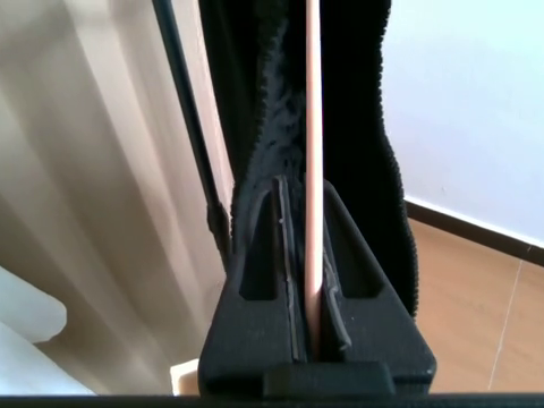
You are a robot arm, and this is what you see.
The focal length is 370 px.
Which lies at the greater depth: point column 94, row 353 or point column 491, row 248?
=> point column 491, row 248
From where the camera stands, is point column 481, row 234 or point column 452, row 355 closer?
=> point column 452, row 355
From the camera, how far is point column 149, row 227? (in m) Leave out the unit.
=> 0.81
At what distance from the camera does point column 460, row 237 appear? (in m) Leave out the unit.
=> 1.74
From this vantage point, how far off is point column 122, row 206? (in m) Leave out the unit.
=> 0.73
